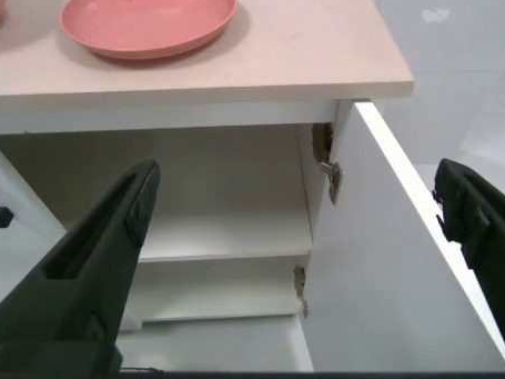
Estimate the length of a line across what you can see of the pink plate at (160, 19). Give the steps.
True size ≈ 15.3 cm
Endpoints: (61, 19), (229, 19)
Size in pixels = 229 - 61 = 168 px
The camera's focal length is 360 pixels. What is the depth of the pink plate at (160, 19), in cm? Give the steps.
Depth = focal length × true size / size in pixels = 360 × 15.3 / 168 = 32.8 cm
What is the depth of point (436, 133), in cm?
118.5
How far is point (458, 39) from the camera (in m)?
0.92
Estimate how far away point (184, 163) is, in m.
0.70
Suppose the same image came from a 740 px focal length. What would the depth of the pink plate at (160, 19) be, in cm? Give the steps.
Depth = focal length × true size / size in pixels = 740 × 15.3 / 168 = 67.4 cm
